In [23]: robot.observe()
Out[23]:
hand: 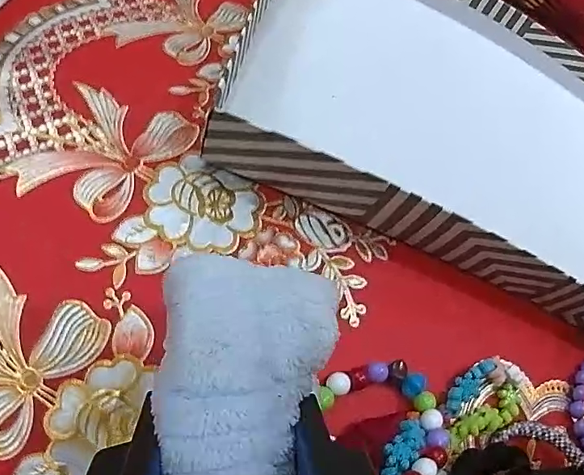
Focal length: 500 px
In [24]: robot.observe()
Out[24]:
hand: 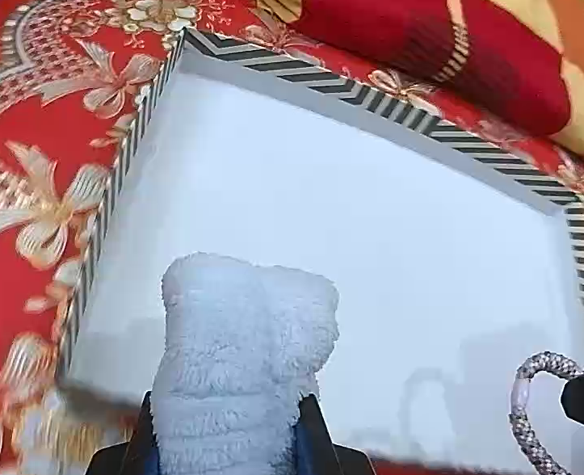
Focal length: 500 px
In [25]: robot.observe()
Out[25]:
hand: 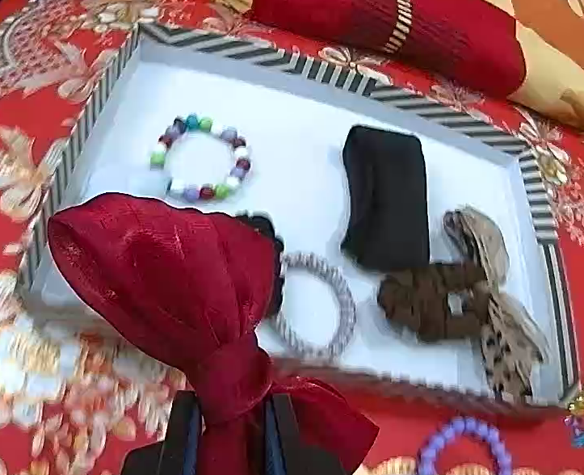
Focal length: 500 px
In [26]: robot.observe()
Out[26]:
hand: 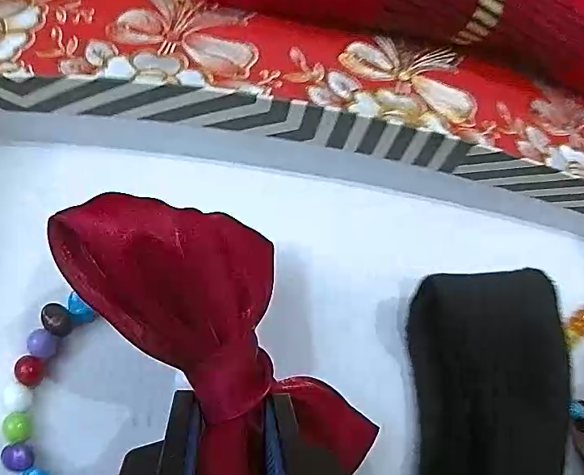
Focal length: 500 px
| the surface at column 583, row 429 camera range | 0.160 meters |
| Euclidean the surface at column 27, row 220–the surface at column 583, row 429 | 0.221 meters |
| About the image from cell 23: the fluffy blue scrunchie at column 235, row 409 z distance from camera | 0.094 meters |
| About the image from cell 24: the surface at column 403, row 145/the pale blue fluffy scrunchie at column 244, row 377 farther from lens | the surface at column 403, row 145 |
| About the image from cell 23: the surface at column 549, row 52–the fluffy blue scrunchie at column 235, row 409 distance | 0.385 meters |
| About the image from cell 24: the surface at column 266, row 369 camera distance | 0.103 meters |
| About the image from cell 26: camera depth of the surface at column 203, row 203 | 0.173 meters |
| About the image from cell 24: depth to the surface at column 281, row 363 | 0.106 meters |
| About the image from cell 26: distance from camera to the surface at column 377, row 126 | 0.165 meters |
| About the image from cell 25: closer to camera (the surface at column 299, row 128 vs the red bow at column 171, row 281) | the red bow at column 171, row 281 |
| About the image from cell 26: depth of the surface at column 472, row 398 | 0.141 meters |
